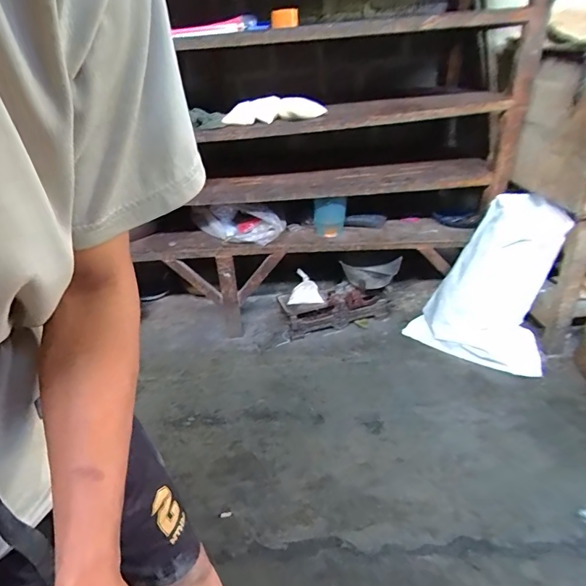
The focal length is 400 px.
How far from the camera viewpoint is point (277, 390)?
4.930ft

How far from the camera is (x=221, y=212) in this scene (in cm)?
167.2

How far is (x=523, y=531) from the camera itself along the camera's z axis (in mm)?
992

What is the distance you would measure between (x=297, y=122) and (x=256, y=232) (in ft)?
1.49

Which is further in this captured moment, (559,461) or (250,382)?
(250,382)

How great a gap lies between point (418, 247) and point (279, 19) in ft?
2.91

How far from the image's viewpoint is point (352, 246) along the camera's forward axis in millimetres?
1613

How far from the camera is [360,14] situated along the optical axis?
1.64 m

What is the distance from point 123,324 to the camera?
0.29 meters

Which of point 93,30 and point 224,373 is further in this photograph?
point 224,373

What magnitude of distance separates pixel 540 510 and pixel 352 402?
600 mm

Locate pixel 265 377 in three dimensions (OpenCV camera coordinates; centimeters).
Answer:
(-11.2, 33.6, 158.4)

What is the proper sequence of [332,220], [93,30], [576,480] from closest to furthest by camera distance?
[93,30]
[576,480]
[332,220]

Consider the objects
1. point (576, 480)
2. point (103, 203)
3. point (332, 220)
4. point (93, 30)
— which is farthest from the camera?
point (332, 220)

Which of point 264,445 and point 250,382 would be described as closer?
point 264,445

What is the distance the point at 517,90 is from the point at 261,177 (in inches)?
33.62

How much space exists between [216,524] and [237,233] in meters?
1.09

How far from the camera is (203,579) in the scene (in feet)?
1.84

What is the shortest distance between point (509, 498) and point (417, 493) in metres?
0.23

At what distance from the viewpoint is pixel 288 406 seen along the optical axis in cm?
142.1

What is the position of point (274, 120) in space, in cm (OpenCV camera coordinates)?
(-6.4, -57.0, 136.7)

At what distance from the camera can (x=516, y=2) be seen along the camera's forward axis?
1.28 m

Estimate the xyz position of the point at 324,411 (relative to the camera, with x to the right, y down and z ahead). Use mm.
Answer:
(107, 413, 1387)
